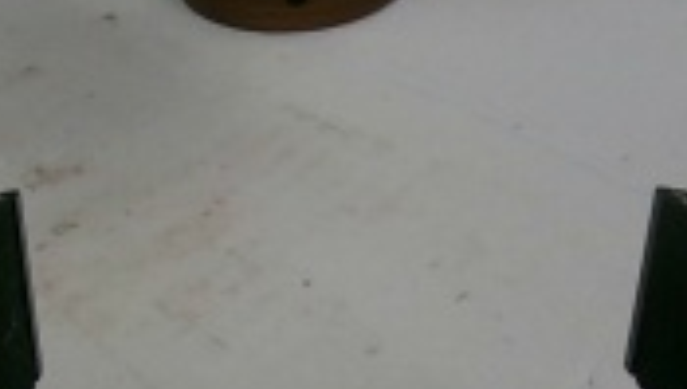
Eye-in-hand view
Question: how much deeper in the frame is point (x=49, y=163) than point (x=17, y=339)
Report lengths in mm. A rough figure will do.
Answer: 196

Question: From the camera, how far is point (x=127, y=355)? Report lengths in mm. A rough figure will do.
Answer: 227

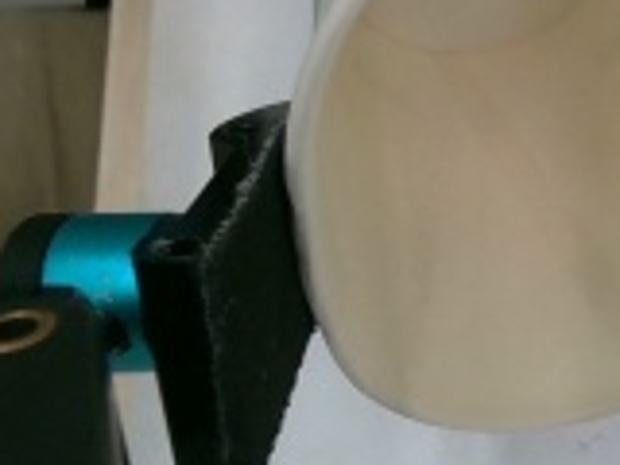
Question: how much deeper in the frame is point (x=358, y=459) than point (x=211, y=284)
Report lengths in mm. A rough figure will do.
Answer: 149

Question: From the camera, how far is point (x=563, y=435)? Report lengths in mm. A rough figure will do.
Answer: 222

